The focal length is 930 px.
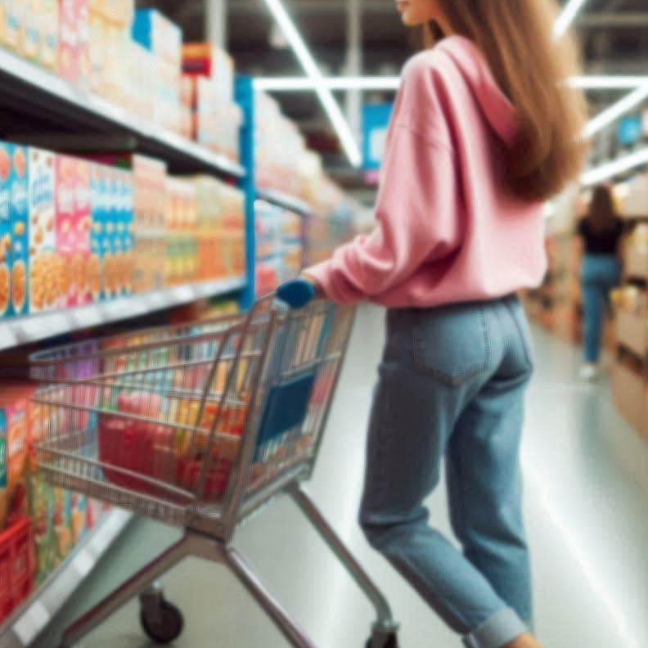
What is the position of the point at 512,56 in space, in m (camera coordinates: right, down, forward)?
(0.37, -0.52, 1.82)

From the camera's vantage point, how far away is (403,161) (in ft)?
5.69

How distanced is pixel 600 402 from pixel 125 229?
461 cm

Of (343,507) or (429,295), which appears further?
(343,507)

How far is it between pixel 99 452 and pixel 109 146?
1.54 metres

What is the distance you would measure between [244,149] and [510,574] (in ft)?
10.4

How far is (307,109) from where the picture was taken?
24.4 meters

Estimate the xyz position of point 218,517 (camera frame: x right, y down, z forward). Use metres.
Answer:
(-0.22, 0.40, 1.93)

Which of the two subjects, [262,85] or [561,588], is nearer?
[561,588]

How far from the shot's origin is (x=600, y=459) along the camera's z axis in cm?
472

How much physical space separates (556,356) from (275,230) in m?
5.34

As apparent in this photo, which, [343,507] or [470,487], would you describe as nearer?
[470,487]

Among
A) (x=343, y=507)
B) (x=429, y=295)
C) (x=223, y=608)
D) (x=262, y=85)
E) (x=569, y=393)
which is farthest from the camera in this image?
(x=262, y=85)

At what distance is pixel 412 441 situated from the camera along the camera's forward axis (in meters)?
1.82

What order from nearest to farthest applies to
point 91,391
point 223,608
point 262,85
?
point 91,391
point 223,608
point 262,85

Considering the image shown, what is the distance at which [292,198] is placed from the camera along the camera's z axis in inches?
248

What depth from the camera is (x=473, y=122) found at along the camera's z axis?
1.79m

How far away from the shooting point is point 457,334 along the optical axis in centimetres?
178

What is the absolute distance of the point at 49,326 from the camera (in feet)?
7.17

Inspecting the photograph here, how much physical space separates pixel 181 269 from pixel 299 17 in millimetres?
12946

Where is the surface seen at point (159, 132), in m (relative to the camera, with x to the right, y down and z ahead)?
(-0.55, -0.64, 3.11)

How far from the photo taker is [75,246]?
2.44 meters

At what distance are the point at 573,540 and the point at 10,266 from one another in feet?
7.43
